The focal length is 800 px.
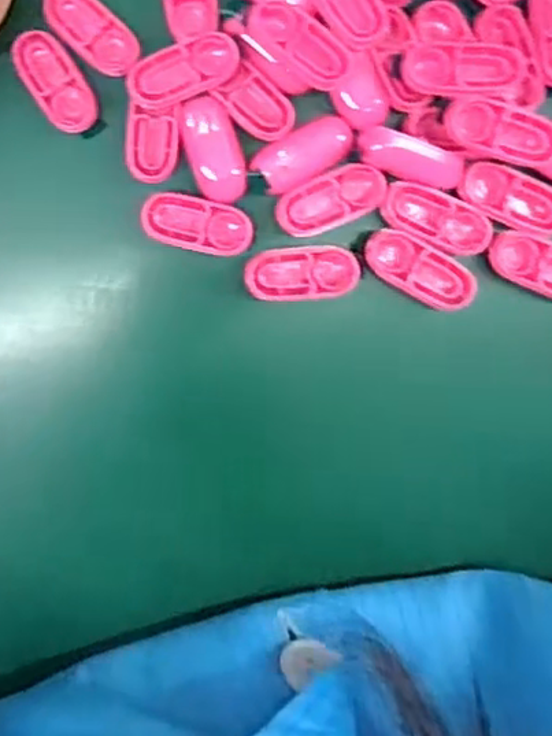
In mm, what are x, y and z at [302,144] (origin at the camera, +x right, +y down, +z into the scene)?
(8, -69, 243)

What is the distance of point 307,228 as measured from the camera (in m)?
0.250

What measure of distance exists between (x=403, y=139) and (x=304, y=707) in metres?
0.158

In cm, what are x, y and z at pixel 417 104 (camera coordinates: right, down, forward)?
(4.4, -8.3, 24.7)

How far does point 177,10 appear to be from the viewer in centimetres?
23.0

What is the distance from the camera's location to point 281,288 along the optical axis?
0.829 ft

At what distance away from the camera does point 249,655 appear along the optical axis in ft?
0.837

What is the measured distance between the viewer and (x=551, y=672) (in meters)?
0.250

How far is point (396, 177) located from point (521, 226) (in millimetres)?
41

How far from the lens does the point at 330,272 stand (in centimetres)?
25.4

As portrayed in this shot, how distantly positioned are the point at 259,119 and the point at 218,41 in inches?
1.09

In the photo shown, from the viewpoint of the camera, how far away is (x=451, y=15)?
0.243 m

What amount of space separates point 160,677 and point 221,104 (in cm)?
16.8

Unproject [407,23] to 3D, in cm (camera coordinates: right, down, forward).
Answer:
(4.1, -10.7, 24.2)

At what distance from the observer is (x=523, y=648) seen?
0.838ft

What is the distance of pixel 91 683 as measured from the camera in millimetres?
250
